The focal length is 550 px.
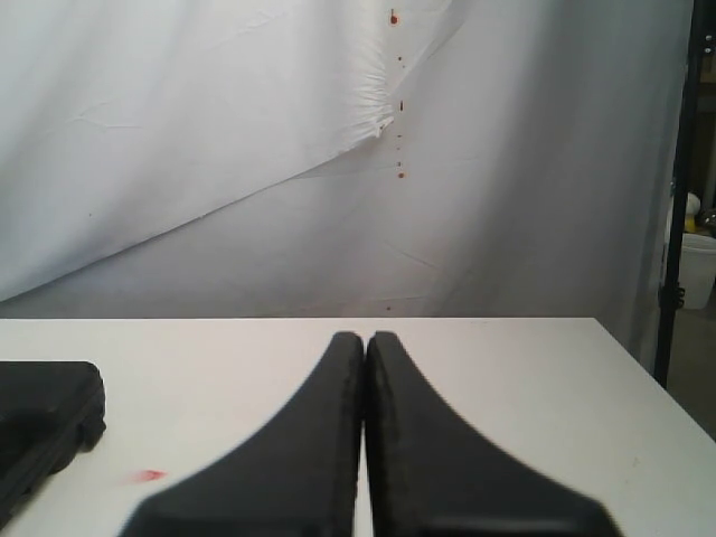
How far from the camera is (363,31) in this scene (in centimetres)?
88.6

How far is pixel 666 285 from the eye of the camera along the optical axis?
1.021m

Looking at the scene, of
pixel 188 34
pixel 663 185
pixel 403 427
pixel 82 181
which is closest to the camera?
pixel 403 427

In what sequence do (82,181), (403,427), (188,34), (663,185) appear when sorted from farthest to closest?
(663,185), (82,181), (188,34), (403,427)

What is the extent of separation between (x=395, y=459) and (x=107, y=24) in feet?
3.143

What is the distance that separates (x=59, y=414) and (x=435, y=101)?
72.6 centimetres

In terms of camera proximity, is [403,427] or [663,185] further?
[663,185]

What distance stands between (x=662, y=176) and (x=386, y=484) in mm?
1080

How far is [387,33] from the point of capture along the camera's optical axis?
901 millimetres

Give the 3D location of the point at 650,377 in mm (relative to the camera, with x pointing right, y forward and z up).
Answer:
(312, 592, -140)

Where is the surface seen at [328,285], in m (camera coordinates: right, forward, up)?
(-0.054, 1.020, -0.073)

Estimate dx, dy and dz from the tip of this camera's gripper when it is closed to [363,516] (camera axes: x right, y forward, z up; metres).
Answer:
(0.003, 0.280, -0.160)

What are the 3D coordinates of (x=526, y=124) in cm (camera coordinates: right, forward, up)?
(29.1, 95.5, 21.0)

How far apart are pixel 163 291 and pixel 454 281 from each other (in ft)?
1.756

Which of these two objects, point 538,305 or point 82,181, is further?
point 538,305

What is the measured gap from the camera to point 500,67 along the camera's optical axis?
92.7 cm

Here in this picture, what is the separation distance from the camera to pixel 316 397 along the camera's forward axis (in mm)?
86

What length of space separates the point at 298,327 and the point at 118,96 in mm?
501

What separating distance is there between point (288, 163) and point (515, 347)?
0.496 meters

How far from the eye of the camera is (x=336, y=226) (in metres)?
0.988

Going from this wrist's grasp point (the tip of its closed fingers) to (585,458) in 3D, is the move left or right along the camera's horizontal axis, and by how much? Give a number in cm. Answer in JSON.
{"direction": "right", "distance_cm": 19.0}

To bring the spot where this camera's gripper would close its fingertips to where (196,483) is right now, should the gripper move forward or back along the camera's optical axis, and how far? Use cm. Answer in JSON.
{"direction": "back", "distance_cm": 6.0}

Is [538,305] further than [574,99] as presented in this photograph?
Yes

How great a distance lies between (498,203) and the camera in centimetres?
99.1

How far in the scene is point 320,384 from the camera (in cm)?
9.1

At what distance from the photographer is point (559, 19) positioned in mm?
909

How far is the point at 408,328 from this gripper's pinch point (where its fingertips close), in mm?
587
